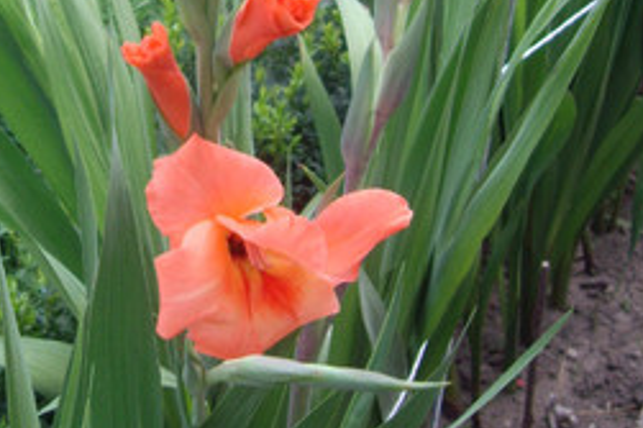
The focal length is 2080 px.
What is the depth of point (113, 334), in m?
0.942
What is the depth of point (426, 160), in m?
1.190
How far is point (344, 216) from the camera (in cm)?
82.3
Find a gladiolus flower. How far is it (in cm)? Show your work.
Position in the image: (252, 249)
Endpoints: (157, 257), (406, 226)
Span in pixels = sqrt((406 - 157)^2 + (257 - 226)^2) = 251 px
True span ≈ 9.6 cm
Distance = focal length * true span / span in pixels = 2080 * 9.6 / 251 = 79.6 cm
